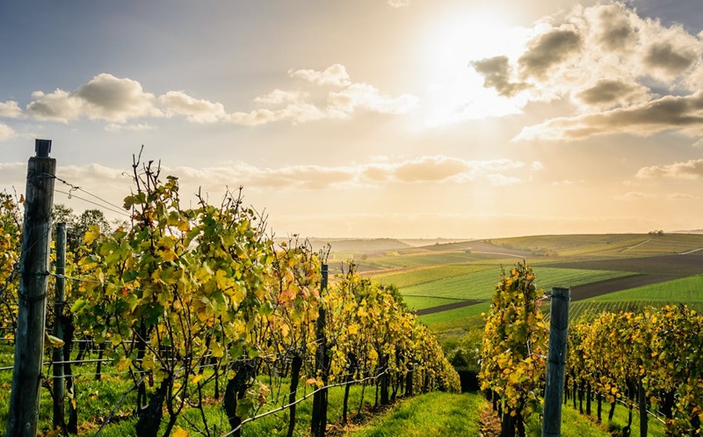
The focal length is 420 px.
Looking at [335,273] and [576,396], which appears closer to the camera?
[335,273]

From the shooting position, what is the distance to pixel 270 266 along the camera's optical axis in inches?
237

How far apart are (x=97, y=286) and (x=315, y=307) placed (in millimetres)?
3165

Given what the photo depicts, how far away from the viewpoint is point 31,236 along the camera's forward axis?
3146 mm

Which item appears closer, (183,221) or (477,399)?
(183,221)

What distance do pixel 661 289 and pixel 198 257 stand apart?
91773 millimetres

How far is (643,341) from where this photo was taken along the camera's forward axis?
43.4ft

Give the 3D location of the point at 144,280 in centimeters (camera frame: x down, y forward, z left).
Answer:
(56, 381, 190)

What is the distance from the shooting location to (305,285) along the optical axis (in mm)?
7094

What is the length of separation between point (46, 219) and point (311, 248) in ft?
17.5

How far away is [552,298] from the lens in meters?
4.55

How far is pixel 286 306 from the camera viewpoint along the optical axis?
643 cm

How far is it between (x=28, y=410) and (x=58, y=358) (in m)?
6.12

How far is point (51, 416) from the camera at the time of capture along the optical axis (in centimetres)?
898

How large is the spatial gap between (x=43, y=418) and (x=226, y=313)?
7936 mm

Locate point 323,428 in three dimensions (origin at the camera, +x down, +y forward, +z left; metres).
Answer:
(4.74, 9.40, 0.63)

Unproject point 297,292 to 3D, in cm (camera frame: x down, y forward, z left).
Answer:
(104, 584, 76)

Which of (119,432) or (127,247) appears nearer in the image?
(127,247)

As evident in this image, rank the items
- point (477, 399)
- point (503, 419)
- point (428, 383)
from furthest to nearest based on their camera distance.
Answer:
point (428, 383) → point (477, 399) → point (503, 419)

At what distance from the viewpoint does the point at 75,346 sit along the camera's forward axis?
18.2 meters

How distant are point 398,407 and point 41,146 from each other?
1724 cm

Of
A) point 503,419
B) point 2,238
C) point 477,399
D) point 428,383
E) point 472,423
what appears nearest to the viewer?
point 2,238

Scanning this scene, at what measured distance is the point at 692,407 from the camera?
32.3 feet
